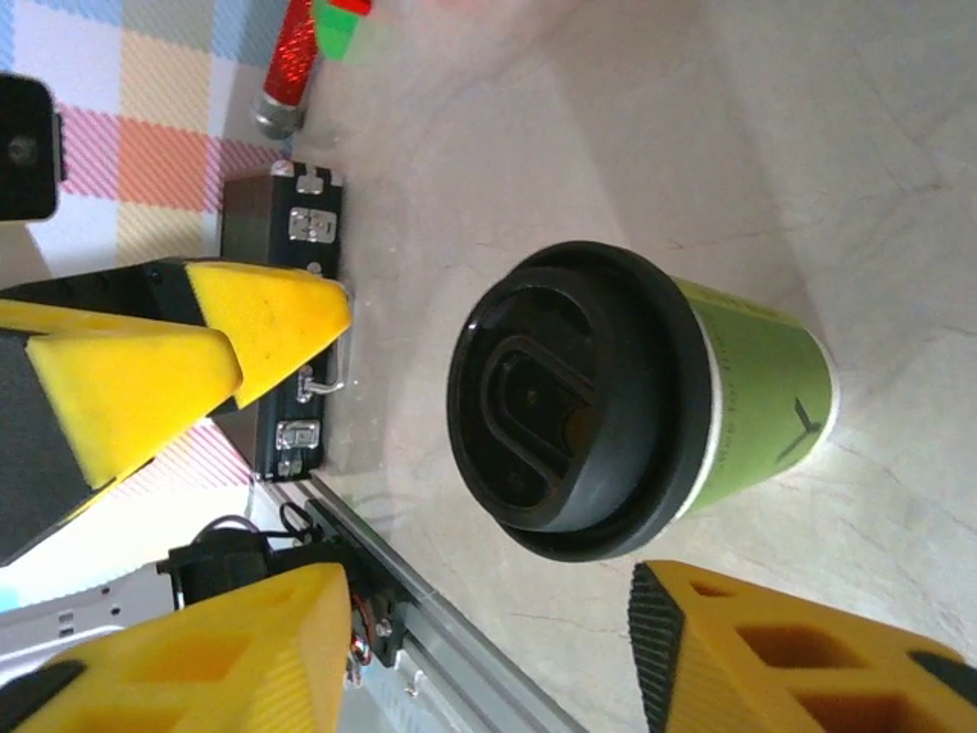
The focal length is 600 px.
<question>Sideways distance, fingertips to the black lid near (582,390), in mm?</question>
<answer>22 to the right</answer>
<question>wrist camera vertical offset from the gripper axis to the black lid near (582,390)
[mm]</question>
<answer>5 up</answer>
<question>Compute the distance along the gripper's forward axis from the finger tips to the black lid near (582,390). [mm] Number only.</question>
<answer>58</answer>
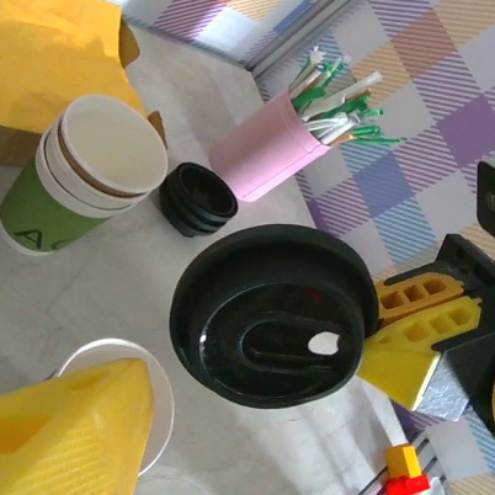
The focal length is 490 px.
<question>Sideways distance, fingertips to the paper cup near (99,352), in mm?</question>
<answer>148 to the left</answer>
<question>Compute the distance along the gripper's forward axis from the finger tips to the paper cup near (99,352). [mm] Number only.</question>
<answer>179</answer>
